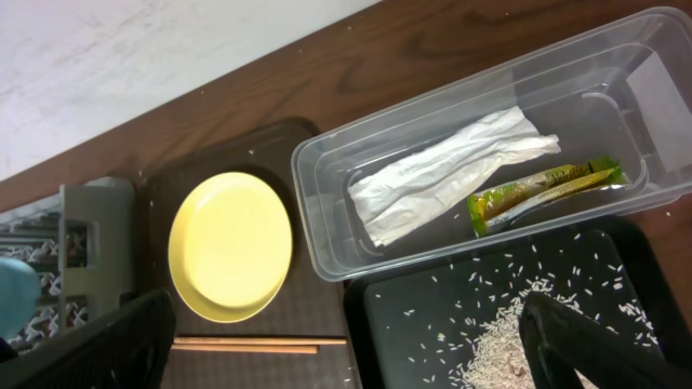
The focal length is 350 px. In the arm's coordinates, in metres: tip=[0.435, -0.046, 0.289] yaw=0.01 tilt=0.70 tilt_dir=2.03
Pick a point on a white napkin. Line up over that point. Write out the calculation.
White napkin: at (402, 196)
Spot straight below the gripper: (441, 277)
Offset right in the image ≈ -0.035 m
Offset up in the image ≈ 0.084 m
Image right, in the arm's axes = (cos(yaw), sin(yaw)) = (cos(0.01), sin(0.01)) = (1.000, 0.010)
Image up, in the arm's axes = (-sin(yaw), cos(yaw)) = (-0.010, 1.000)
Move = offset right × image right + offset up × image up = -0.035 × (1.000, 0.010) + 0.084 × (-0.010, 1.000) = (-0.036, 0.084) m
Target = tip + move = (0.435, -0.046) + (-0.036, 0.084) = (0.399, 0.038) m
Distance to move = √((-0.036)² + 0.084²) = 0.091 m
Already lined up (within 0.02 m)? 0.091 ≥ 0.02, so no
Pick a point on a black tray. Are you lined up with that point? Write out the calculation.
Black tray: at (390, 333)
Spot straight below the gripper: (441, 277)
Offset right in the image ≈ -0.055 m
Offset up in the image ≈ -0.059 m
Image right, in the arm's axes = (cos(yaw), sin(yaw)) = (cos(0.01), sin(0.01)) = (1.000, 0.010)
Image up, in the arm's axes = (-sin(yaw), cos(yaw)) = (-0.010, 1.000)
Move = offset right × image right + offset up × image up = -0.055 × (1.000, 0.010) + (-0.059) × (-0.010, 1.000) = (-0.054, -0.060) m
Target = tip + move = (0.435, -0.046) + (-0.054, -0.060) = (0.381, -0.106) m
Distance to move = √((-0.054)² + (-0.060)²) = 0.081 m
Lined up (within 0.02 m)? 0.081 ≥ 0.02, so no
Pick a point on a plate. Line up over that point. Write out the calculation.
Plate: at (229, 242)
Spot straight below the gripper: (441, 277)
Offset right in the image ≈ -0.266 m
Offset up in the image ≈ 0.039 m
Image right, in the arm's axes = (cos(yaw), sin(yaw)) = (cos(0.01), sin(0.01)) = (1.000, 0.010)
Image up, in the arm's axes = (-sin(yaw), cos(yaw)) = (-0.010, 1.000)
Move = offset right × image right + offset up × image up = -0.266 × (1.000, 0.010) + 0.039 × (-0.010, 1.000) = (-0.266, 0.036) m
Target = tip + move = (0.435, -0.046) + (-0.266, 0.036) = (0.169, -0.010) m
Distance to move = √((-0.266)² + 0.036²) = 0.268 m
Already lined up (within 0.02 m)? 0.268 ≥ 0.02, so no
